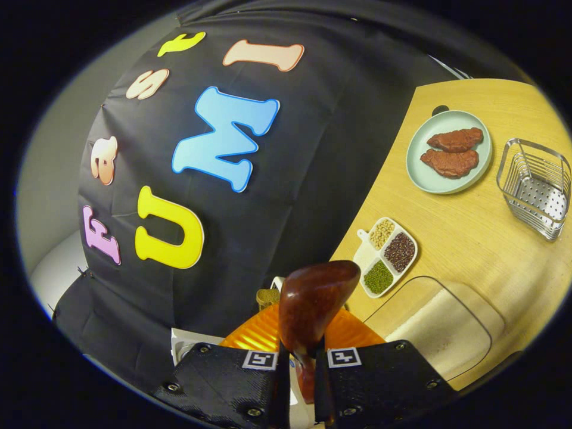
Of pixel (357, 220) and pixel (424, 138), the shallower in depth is pixel (424, 138).
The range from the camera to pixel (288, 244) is 0.639 m.
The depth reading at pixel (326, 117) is 0.503 m.
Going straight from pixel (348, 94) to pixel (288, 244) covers 0.594 m.
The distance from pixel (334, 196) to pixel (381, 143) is 0.251 m.
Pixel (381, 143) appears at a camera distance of 0.515 m.
